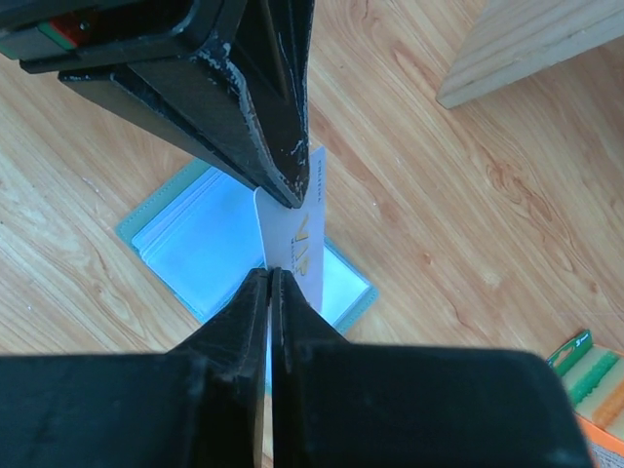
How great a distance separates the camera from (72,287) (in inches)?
9.81

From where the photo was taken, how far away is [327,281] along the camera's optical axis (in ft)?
0.943

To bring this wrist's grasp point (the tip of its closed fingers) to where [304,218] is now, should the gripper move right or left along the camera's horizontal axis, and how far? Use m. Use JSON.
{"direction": "right", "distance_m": 0.019}

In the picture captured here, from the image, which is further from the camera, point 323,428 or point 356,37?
point 356,37

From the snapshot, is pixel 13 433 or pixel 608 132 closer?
pixel 13 433

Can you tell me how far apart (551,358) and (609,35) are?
10.73 inches

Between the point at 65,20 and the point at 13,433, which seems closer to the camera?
the point at 13,433

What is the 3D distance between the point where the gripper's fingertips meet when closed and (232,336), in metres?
0.063

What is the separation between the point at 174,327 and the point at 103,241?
2.87 inches

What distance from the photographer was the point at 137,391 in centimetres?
3.1

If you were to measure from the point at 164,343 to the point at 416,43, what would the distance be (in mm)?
300

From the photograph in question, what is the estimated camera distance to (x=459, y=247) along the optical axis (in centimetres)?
35.9

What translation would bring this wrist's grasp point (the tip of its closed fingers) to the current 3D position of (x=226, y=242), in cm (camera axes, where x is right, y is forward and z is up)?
(-3.5, 12.6, 1.2)

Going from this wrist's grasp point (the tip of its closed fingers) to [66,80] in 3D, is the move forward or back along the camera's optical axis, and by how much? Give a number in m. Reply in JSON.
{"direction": "back", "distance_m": 0.055}

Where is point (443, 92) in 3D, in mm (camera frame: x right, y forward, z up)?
(103, 344, 113)

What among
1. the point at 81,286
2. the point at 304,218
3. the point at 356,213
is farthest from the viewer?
the point at 356,213

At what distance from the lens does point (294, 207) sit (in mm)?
146

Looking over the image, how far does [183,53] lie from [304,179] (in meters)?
0.074

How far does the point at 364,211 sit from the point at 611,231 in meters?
0.260

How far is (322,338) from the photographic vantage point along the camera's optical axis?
0.085 m

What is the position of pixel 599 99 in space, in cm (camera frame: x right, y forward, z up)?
(26.7, 41.8, 12.6)

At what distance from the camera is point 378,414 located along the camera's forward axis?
32mm

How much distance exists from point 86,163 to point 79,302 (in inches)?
3.51

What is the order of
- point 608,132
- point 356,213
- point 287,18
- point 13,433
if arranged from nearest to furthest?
1. point 13,433
2. point 287,18
3. point 356,213
4. point 608,132

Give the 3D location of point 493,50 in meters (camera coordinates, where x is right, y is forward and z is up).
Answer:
(0.127, 0.308, 0.130)

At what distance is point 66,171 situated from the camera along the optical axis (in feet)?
0.815

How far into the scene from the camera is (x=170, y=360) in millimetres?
33
